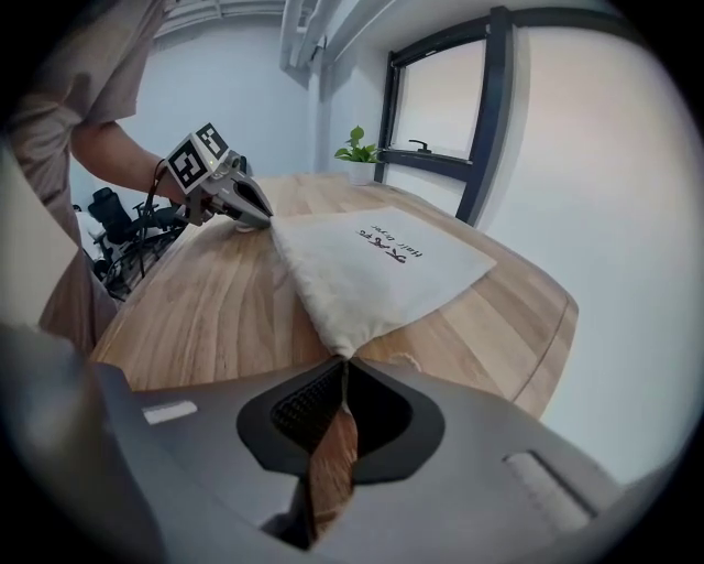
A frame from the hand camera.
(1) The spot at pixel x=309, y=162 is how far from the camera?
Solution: 164.1 cm
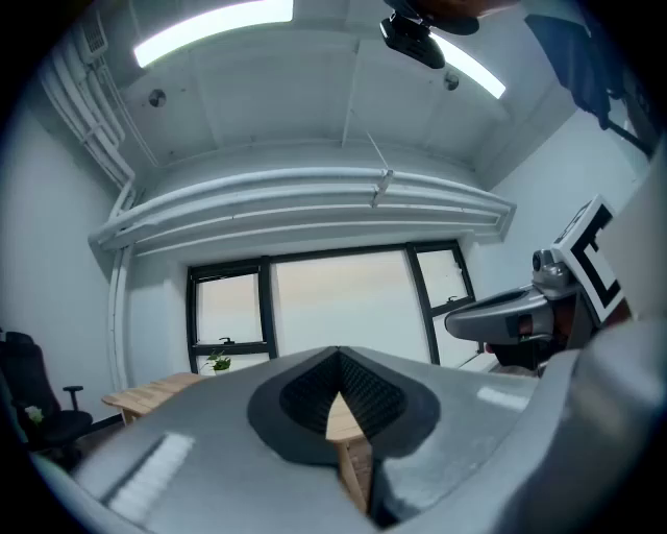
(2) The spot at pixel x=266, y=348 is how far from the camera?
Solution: 130.5 cm
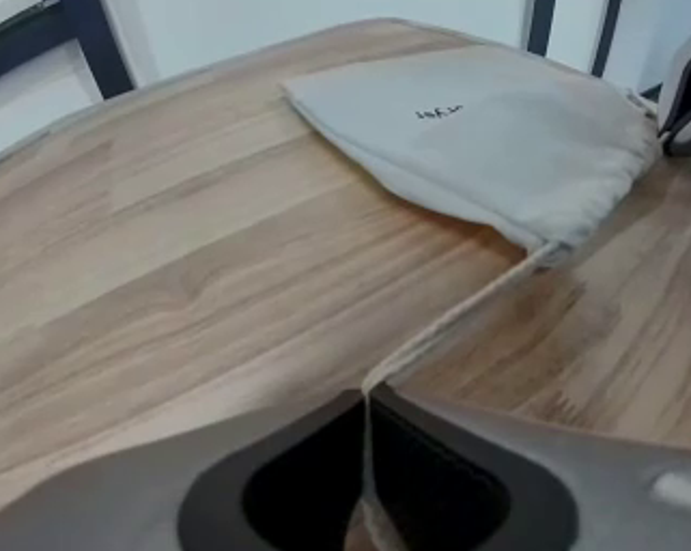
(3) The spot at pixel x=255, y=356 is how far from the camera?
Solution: 13.2 cm
